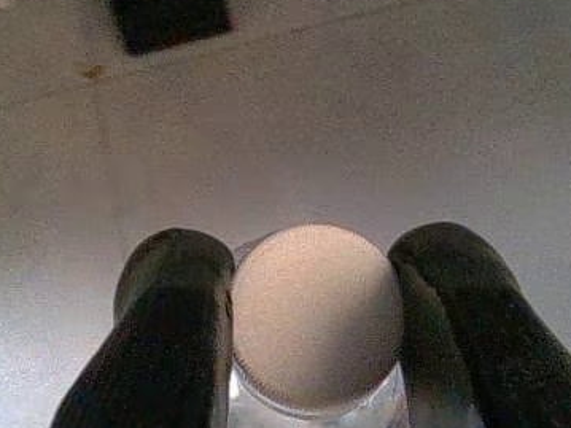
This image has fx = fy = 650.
| farther from viewpoint pixel column 388, row 309 vs pixel column 31, row 56 | pixel column 31, row 56 |
| pixel column 10, row 414 range from camera | 0.660 meters |
| pixel column 361, row 62 depth (from camera) | 0.620 meters |
| depth order pixel column 268, row 268 vs pixel column 126, row 175 - farther | pixel column 126, row 175 |
| estimated depth of pixel column 514, row 61 | 0.604 meters |
